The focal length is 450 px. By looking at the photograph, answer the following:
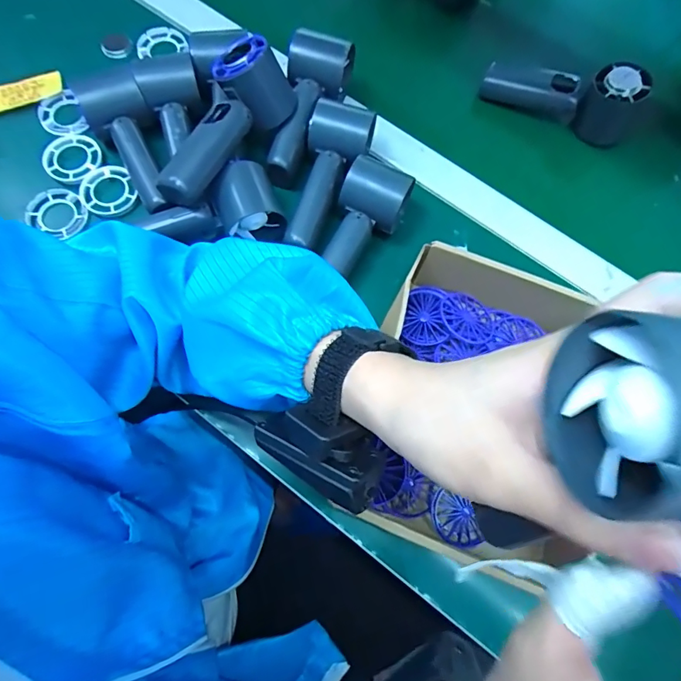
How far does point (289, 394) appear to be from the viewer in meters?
0.243

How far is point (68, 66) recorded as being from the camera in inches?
17.26

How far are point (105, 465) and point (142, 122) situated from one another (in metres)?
0.321

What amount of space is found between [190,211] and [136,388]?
153 millimetres

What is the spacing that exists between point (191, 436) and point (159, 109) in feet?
1.094

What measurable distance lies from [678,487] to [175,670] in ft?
1.143

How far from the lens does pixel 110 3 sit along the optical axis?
1.516 ft

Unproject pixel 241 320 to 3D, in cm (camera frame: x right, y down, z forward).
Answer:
(-5.3, -1.0, 23.6)

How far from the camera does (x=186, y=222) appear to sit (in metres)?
0.371

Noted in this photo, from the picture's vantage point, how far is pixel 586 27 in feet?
2.679

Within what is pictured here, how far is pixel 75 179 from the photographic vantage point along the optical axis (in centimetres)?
40.7

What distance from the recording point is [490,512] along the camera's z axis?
339 mm

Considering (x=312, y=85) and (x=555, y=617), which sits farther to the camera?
(x=312, y=85)

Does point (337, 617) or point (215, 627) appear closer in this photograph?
point (215, 627)

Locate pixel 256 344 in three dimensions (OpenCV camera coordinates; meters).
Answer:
(-0.044, 0.002, 0.236)

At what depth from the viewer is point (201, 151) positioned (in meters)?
0.355

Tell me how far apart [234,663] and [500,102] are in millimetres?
616

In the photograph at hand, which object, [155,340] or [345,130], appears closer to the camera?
[155,340]

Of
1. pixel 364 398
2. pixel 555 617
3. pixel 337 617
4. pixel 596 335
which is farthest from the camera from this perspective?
pixel 337 617

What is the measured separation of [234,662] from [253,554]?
0.091 metres

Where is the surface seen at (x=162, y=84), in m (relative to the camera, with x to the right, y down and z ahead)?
(-0.159, -0.229, 0.398)

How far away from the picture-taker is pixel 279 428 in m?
0.239

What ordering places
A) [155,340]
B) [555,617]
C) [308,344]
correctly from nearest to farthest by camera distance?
[555,617]
[308,344]
[155,340]
